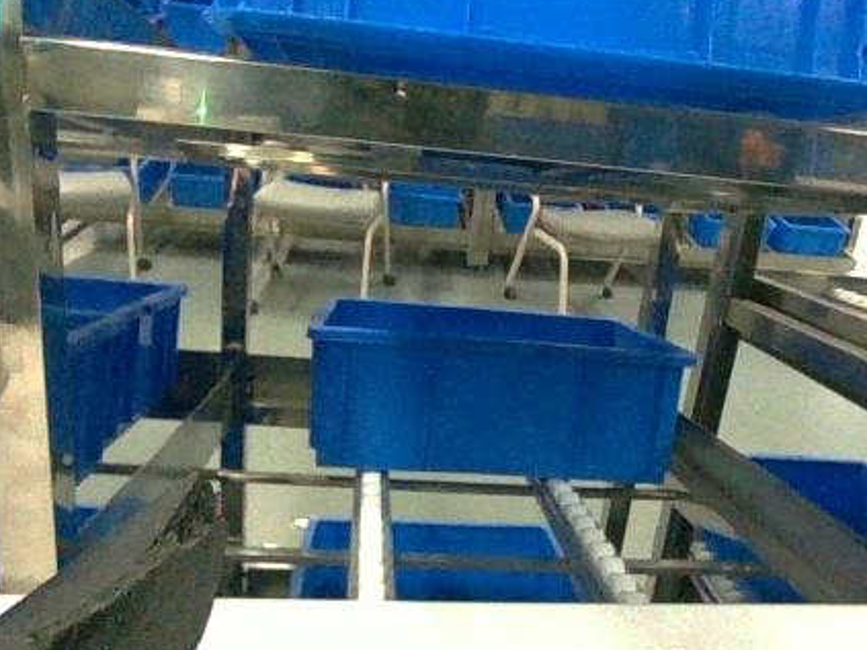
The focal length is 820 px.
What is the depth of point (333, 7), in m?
0.437
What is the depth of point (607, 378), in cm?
102.1
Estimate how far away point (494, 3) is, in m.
0.447
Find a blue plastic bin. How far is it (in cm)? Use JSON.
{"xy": [462, 390], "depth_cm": 99.7}
